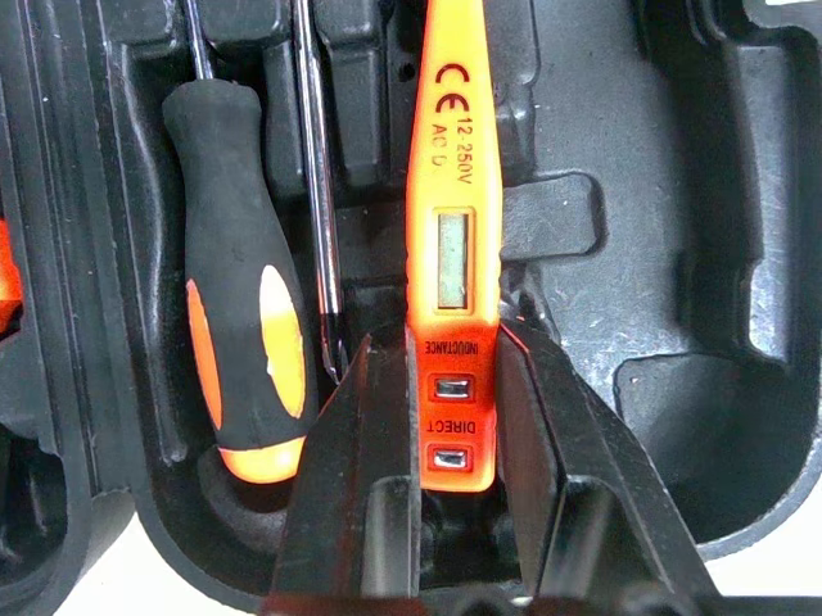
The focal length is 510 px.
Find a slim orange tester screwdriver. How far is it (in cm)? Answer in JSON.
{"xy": [454, 245], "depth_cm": 9.0}
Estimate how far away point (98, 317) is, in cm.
9.9
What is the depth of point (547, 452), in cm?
6.3
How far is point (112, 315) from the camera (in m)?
0.099
